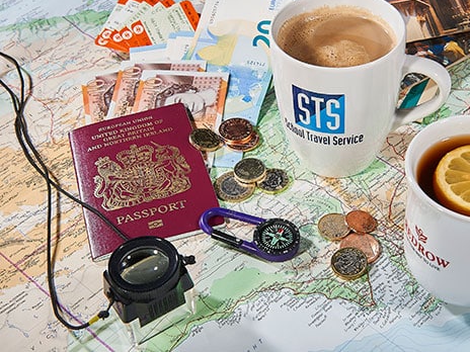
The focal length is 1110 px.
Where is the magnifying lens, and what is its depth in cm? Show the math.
Location: (147, 279)
Edges: (112, 305), (190, 256)
Size in the image = √((190 − 112)² + (305 − 256)²) = 92 px
True size ≈ 5.7 cm
Depth = focal length × true size / size in the image = 1110 × 5.7 / 92 = 68.8 cm
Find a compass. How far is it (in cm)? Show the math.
Location: (263, 235)
Edges: (199, 220), (299, 247)
Size in the image = √((299 − 199)² + (247 − 220)²) = 104 px
True size ≈ 6.9 cm
Depth = focal length × true size / size in the image = 1110 × 6.9 / 104 = 73.6 cm
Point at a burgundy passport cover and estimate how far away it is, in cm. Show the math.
Location: (141, 177)
Edges: (88, 238), (189, 120)
Size in the image = √((189 − 88)² + (238 − 120)²) = 155 px
True size ≈ 11.0 cm
Depth = focal length × true size / size in the image = 1110 × 11.0 / 155 = 78.8 cm
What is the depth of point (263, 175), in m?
0.784
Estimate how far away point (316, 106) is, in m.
0.726
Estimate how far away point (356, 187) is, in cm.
78.2
